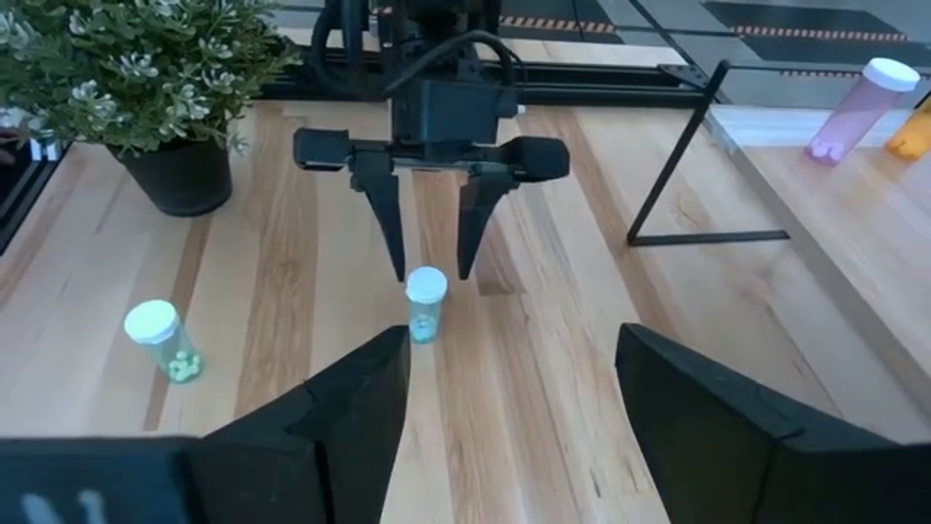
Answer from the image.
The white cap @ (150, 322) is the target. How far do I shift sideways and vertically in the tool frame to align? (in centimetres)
19.7 centimetres to the left, then 7.0 centimetres down
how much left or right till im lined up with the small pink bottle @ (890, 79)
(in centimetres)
22.8 centimetres to the right
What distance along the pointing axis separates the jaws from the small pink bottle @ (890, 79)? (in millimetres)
192 millimetres
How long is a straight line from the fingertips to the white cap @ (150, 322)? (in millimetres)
254 millimetres
